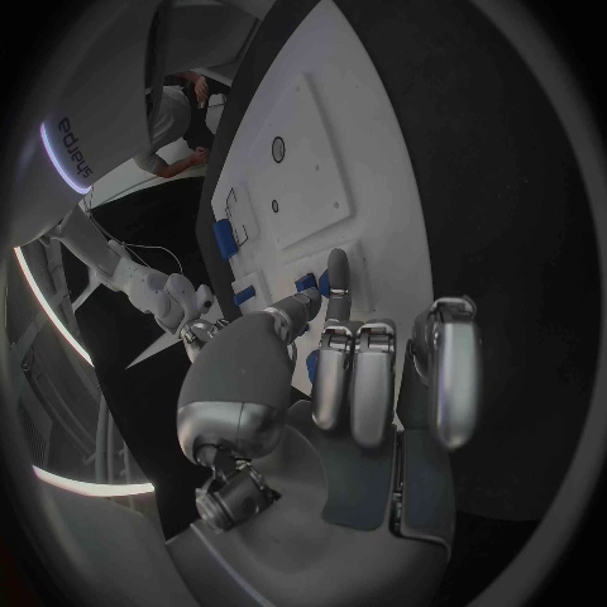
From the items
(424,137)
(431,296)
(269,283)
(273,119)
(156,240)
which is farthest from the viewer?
(156,240)

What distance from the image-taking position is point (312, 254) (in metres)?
0.165

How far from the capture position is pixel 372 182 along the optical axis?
106mm

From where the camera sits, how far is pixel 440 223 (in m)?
0.086

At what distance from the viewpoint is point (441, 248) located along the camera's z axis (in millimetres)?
91

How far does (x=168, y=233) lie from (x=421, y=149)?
1629 millimetres

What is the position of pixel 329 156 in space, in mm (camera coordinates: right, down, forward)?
(17, -90, 112)

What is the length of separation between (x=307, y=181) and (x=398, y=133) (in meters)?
0.080

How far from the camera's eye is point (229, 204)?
23.5 centimetres

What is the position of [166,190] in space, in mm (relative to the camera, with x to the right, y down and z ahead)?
(-1221, -793, 1064)

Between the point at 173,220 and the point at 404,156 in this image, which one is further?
the point at 173,220

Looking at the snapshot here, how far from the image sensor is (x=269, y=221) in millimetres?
196

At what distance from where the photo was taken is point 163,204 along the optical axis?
1059 mm

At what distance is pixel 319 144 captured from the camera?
0.114 metres

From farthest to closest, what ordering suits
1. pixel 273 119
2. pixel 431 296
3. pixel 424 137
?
pixel 273 119, pixel 431 296, pixel 424 137

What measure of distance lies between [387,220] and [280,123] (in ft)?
0.408

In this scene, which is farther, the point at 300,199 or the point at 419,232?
the point at 300,199

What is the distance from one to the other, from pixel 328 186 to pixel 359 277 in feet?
0.210

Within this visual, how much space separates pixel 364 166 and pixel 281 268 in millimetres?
138

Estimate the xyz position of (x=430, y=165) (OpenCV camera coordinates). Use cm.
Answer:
(7.6, -6.9, 7.7)

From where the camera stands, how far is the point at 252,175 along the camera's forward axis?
0.659ft

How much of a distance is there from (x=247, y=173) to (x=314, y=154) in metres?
0.135

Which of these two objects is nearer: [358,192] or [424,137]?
[424,137]
